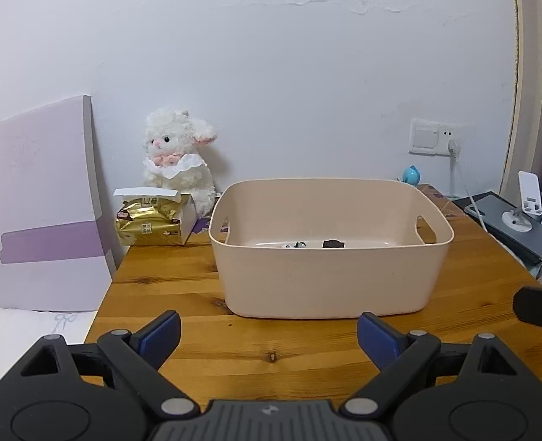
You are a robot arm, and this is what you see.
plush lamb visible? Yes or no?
yes

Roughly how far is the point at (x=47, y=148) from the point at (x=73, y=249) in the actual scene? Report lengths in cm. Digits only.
26.1

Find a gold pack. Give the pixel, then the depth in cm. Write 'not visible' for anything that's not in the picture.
(x=150, y=223), 54.8 cm

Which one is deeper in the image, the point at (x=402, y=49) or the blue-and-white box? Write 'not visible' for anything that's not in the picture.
not visible

